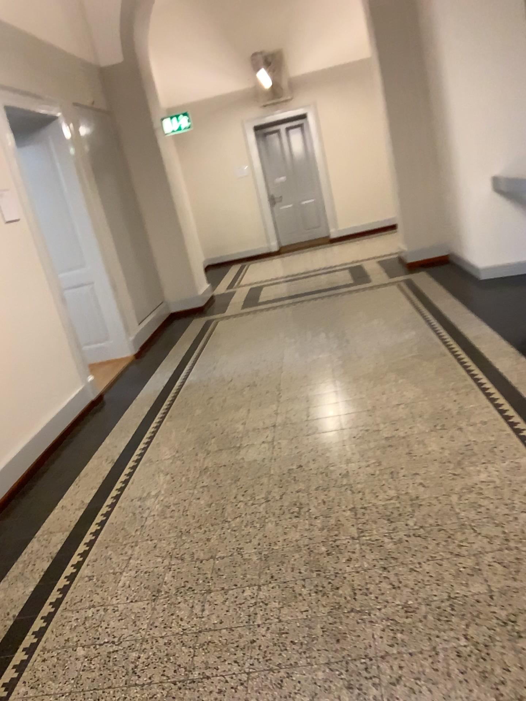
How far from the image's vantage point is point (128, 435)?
3.93 m

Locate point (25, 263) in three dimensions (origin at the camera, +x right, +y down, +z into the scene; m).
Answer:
(-1.68, -0.60, 4.12)

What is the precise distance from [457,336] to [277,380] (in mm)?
1383

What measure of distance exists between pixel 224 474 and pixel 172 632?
3.64ft

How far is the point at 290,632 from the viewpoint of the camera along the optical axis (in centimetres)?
195

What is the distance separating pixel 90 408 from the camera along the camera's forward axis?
15.2 feet

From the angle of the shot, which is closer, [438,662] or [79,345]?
[438,662]

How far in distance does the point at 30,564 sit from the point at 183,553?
759 mm

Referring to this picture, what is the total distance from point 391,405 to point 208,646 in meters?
1.89

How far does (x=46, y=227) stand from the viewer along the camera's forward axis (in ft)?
15.8

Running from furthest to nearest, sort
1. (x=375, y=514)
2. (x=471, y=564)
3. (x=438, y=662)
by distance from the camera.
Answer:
(x=375, y=514)
(x=471, y=564)
(x=438, y=662)

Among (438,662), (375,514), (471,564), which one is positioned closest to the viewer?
(438,662)

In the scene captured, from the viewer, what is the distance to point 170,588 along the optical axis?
2.30 metres

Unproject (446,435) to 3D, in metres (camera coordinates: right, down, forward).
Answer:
(0.92, 0.44, 2.96)

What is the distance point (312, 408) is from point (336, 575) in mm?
1597

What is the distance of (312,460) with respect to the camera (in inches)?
120

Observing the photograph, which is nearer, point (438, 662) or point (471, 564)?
point (438, 662)

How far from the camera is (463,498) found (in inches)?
95.8

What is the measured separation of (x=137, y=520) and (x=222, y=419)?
1.11 meters

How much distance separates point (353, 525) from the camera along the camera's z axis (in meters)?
2.42

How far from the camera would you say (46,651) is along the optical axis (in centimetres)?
212

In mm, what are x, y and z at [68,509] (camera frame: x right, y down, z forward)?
(-1039, 855, 3113)
